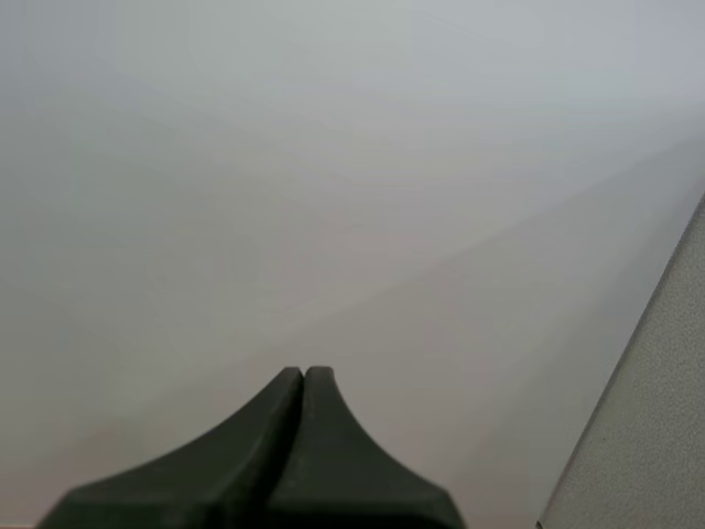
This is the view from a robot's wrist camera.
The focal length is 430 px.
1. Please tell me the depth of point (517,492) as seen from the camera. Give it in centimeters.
59.7 centimeters
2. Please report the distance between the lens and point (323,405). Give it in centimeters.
9.3 centimeters
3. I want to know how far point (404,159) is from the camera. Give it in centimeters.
38.2 centimeters
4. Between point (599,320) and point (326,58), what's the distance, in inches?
15.7 inches
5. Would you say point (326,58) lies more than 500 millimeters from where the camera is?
no
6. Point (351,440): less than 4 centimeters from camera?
no
